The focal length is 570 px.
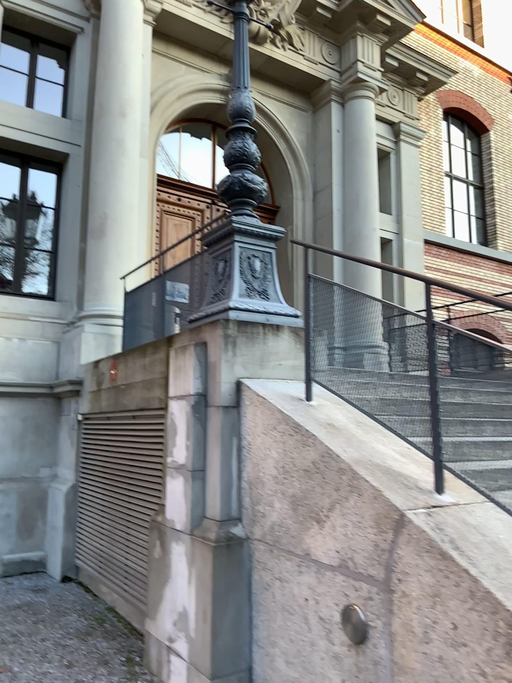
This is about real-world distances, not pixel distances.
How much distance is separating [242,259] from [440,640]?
2.65 m

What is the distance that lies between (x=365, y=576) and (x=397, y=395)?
2.84ft

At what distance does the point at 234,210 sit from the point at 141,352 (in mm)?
1317

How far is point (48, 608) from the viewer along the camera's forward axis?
468 centimetres

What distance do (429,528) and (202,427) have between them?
169 centimetres

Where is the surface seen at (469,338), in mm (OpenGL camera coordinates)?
(925, -20, -2441)

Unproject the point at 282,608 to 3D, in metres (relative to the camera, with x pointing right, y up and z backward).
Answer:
(0.15, -1.47, -3.04)

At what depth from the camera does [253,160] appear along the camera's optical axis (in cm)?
425

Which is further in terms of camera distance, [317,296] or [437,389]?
[317,296]

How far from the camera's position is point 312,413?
10.4 feet

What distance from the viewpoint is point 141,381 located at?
174 inches

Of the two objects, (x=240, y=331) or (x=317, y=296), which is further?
(x=240, y=331)

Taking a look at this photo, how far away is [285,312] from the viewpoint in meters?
3.81

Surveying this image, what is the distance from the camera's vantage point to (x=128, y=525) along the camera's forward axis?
4594 millimetres

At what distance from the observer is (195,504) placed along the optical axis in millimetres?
3488

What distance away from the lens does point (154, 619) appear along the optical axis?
376cm

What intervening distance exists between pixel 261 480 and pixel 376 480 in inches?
34.8

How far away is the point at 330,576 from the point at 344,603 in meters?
0.14

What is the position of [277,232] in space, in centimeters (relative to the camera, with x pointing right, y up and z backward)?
(16, 74, -413)

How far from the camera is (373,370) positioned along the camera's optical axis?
9.86ft

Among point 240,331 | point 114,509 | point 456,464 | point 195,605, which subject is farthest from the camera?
point 114,509

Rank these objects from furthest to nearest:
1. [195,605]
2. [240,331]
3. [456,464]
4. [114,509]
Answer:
[114,509]
[240,331]
[195,605]
[456,464]
